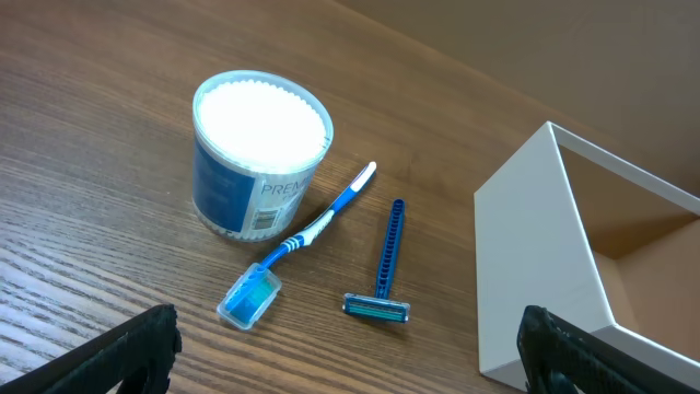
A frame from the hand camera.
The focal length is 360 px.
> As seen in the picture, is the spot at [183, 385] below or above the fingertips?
below
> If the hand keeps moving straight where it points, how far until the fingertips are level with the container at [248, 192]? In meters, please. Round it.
0.11
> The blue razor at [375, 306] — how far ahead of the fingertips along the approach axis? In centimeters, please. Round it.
11
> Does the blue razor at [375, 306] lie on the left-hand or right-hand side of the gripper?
right
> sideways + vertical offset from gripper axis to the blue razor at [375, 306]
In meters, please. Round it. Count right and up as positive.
(0.02, -0.10)
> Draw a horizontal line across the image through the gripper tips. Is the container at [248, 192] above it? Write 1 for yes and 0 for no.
1
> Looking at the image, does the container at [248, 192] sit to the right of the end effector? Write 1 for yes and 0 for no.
0
